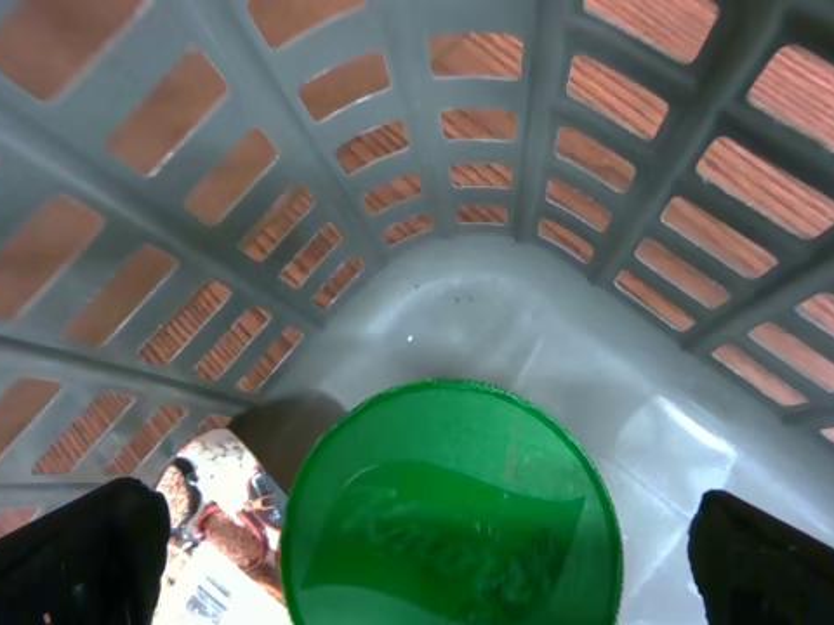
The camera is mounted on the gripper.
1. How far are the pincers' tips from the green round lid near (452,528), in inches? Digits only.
0.6
